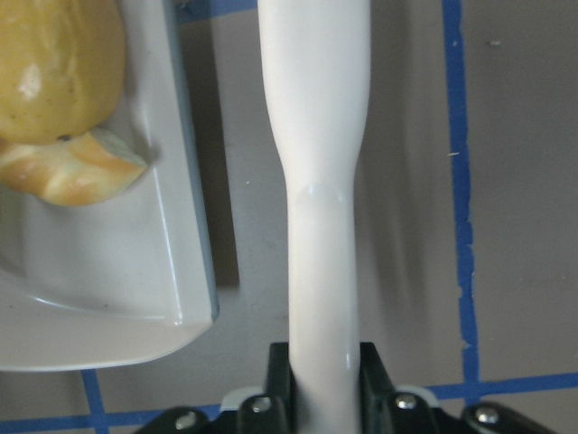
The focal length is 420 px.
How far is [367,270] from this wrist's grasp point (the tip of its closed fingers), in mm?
93

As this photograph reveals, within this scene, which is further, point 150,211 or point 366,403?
point 150,211

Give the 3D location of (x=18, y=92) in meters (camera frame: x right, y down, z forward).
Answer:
(-0.119, -0.055, 0.183)

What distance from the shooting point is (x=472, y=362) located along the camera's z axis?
0.25 meters

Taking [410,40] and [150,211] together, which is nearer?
[410,40]

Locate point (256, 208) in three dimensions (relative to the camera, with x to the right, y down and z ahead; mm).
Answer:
(-19, -6, 241)

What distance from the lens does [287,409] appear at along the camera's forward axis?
11.9 cm

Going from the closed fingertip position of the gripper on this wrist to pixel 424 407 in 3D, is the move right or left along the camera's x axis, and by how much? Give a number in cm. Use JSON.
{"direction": "right", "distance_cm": 2.3}

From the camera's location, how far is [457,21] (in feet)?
0.71

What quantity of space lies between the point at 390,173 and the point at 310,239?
10.7 cm

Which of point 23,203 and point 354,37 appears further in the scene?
point 23,203

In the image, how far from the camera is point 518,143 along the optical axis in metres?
0.23

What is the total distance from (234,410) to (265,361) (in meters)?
0.15

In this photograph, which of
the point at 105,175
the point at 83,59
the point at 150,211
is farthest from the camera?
the point at 150,211

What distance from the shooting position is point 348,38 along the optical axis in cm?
14.5

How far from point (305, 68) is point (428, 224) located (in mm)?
129

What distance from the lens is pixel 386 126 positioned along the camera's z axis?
0.749 ft

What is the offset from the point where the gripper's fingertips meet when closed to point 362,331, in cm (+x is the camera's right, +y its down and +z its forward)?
(3.1, 1.0, 9.0)

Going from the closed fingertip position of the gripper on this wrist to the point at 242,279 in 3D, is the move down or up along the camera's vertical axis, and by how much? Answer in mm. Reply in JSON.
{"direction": "up", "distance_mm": 21}

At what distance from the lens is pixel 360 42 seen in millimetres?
147

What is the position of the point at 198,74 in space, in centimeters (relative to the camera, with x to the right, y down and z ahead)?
(-5.0, -7.9, 23.0)

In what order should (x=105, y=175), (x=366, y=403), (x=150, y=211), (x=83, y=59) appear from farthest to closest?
1. (x=150, y=211)
2. (x=105, y=175)
3. (x=83, y=59)
4. (x=366, y=403)

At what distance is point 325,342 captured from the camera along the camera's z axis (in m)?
0.14

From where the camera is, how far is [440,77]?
222 millimetres

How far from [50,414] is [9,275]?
0.319 feet

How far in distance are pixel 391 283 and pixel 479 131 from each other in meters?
0.10

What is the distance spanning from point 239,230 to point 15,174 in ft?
0.39
